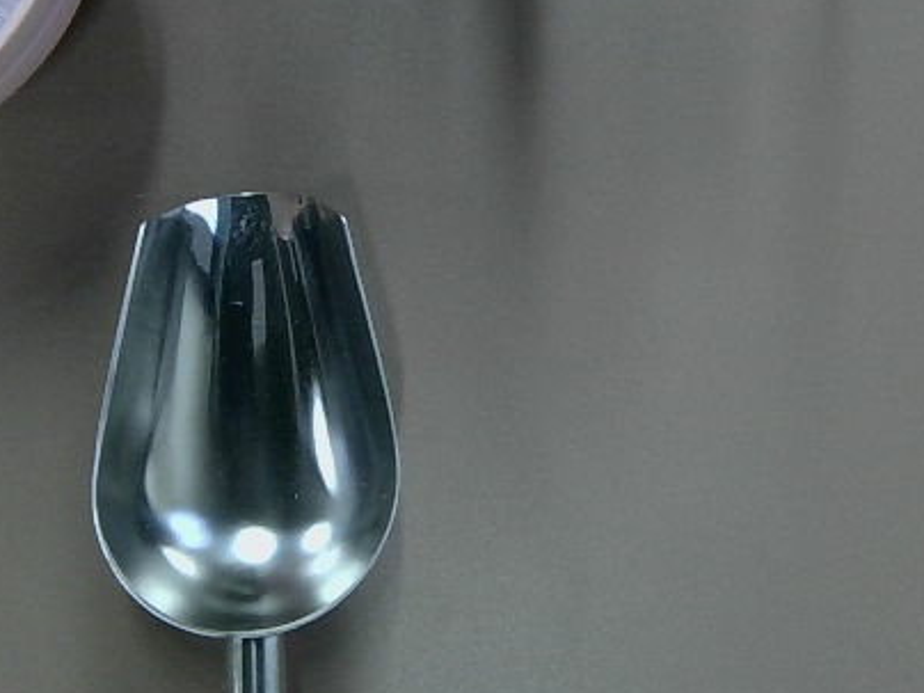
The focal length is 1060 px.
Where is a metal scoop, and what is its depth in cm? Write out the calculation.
Position in the image: (248, 456)
Endpoints: (97, 522), (389, 522)
Apparent size = 389 - 97 = 292 px
Real size ≈ 9.4 cm
Depth = focal length · real size / apparent size = 1060 · 9.4 / 292 = 34.1 cm
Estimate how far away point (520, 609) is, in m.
0.381
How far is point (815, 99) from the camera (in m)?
0.386
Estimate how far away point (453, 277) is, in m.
0.383
